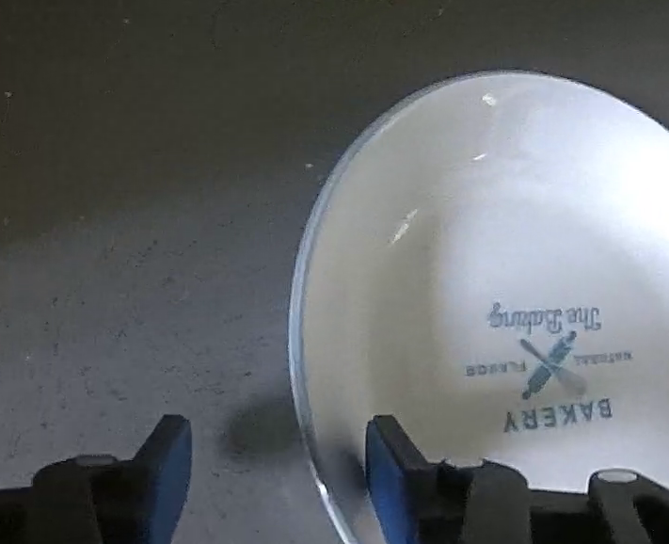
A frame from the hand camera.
Q: How far off is the surface at (595, 123) from whoever took this picture?
A: 20.0 cm
Q: Camera-to-surface at (181, 236) range?
A: 18.4 cm
Q: What's the depth to the surface at (274, 250)?
A: 19.1 cm
